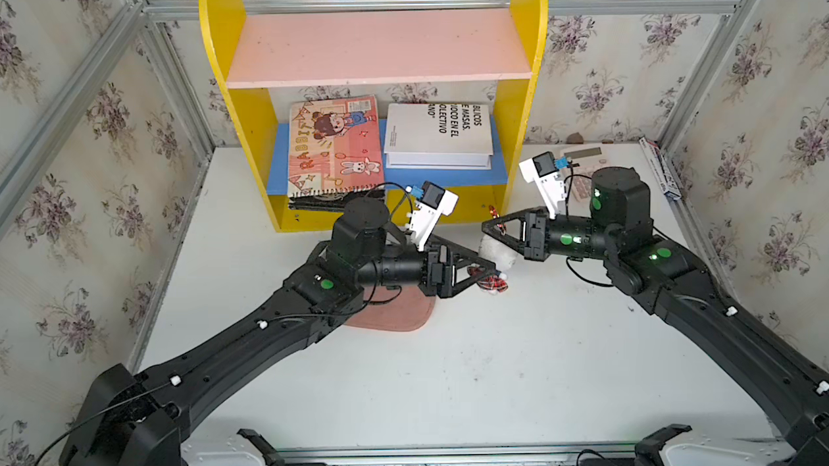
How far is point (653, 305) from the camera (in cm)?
55.6
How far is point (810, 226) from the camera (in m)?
0.850
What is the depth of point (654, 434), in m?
0.691
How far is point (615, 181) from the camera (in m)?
0.594
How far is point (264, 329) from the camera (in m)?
0.506
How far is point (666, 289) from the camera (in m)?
0.536
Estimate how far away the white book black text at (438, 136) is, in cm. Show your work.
Edge pixels: (385, 136), (491, 136)
Actual span ≈ 21.9 cm
Span in the image = 491 − 385 = 106 px
Focal length ≈ 480 px
Distance from the camera = focal length × actual span ÷ span in the image = 480 × 21.9 ÷ 106 = 99.2 cm
